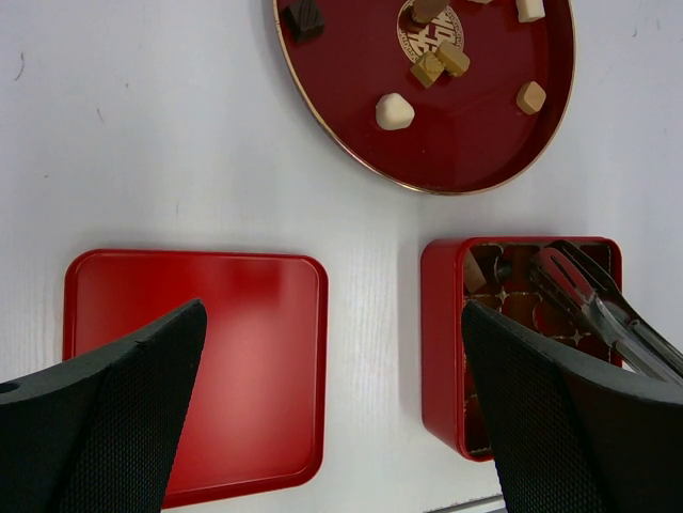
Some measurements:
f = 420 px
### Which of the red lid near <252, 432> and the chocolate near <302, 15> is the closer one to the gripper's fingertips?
The red lid.

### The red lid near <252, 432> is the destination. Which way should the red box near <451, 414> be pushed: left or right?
Left.

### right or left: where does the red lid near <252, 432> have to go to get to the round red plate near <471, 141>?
Right.

